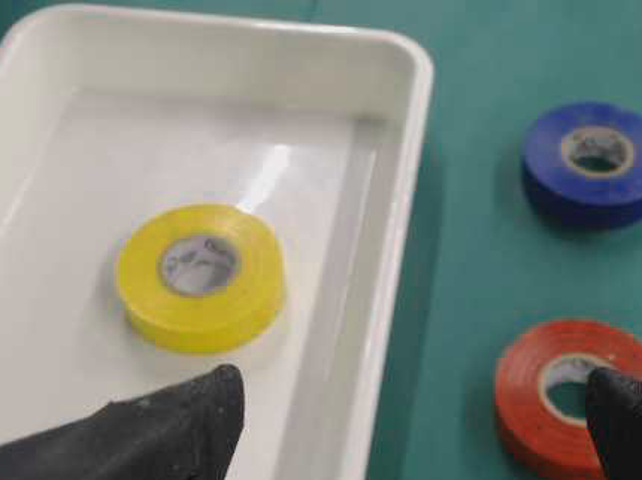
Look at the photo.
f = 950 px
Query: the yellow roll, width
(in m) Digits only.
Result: 0.073
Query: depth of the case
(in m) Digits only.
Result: 0.485
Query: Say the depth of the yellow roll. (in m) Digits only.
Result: 0.427
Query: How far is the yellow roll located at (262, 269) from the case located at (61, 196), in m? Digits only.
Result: 0.132
